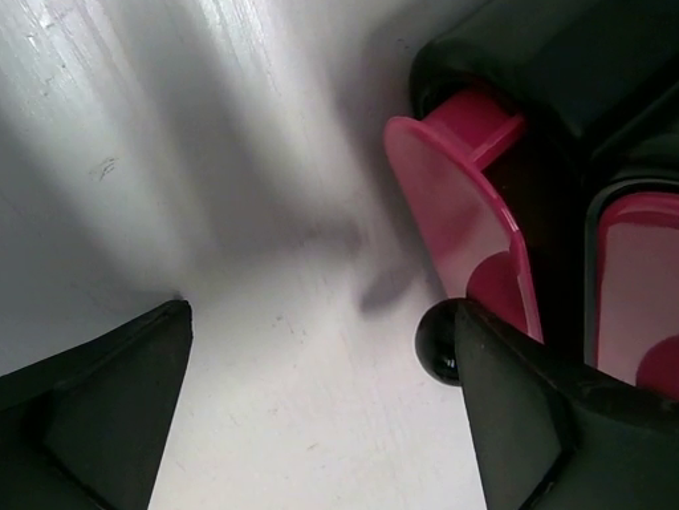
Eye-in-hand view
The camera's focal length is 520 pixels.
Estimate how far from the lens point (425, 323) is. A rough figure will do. ~164 mm.
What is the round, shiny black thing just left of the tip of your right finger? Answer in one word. Knob
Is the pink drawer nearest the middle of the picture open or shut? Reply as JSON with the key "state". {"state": "open"}
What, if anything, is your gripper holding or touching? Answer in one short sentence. Nothing is gripped between your fingers, but the right one appears to be against the pink drawer's black knob.
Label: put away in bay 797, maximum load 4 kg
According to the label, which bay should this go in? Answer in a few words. Bay 797
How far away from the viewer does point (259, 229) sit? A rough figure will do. ~151 mm.
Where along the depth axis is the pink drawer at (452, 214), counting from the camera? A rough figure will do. ~133 mm.
